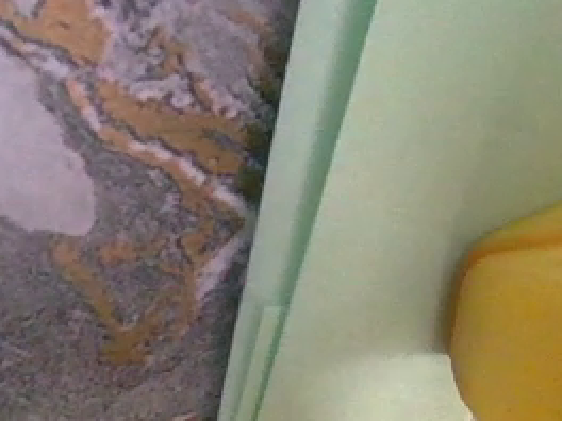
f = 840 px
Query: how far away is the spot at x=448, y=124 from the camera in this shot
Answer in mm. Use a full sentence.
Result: The distance between the lens and the spot at x=448, y=124 is 80mm.
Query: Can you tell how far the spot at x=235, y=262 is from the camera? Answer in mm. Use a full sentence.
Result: From where the picture was taken, the spot at x=235, y=262 is about 73mm away.
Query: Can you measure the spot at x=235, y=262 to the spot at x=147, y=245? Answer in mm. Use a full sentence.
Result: Measured point to point, the spot at x=235, y=262 and the spot at x=147, y=245 are 9mm apart.
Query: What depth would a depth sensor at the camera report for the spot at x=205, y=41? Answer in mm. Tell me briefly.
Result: Measured from the camera, the spot at x=205, y=41 is 67mm away.
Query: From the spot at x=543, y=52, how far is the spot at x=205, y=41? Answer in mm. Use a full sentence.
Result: In the real scene, the spot at x=543, y=52 and the spot at x=205, y=41 are separated by 36mm, point to point.
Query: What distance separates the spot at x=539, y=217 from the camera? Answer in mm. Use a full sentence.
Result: The picture puts the spot at x=539, y=217 at a depth of 87mm.
